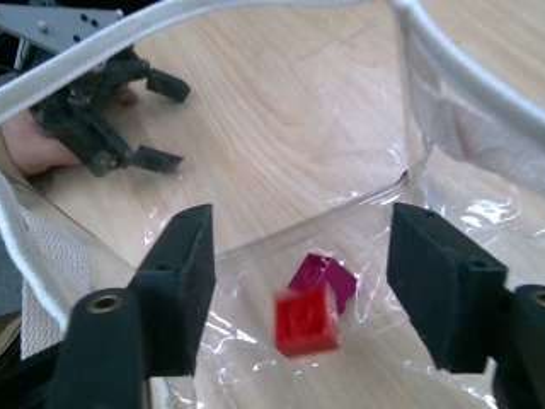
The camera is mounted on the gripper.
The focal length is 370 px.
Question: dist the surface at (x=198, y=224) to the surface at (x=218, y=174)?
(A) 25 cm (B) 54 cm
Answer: (A)

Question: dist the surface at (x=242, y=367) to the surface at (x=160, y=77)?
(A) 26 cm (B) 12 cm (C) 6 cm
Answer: (A)

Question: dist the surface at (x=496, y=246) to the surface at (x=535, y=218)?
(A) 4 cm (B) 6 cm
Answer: (A)

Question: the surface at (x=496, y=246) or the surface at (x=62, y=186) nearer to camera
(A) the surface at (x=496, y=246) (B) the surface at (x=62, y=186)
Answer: (A)

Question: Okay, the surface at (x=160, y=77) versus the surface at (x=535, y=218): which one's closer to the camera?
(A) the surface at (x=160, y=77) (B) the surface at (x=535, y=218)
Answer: (B)

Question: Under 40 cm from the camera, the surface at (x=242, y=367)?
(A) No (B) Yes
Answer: (B)

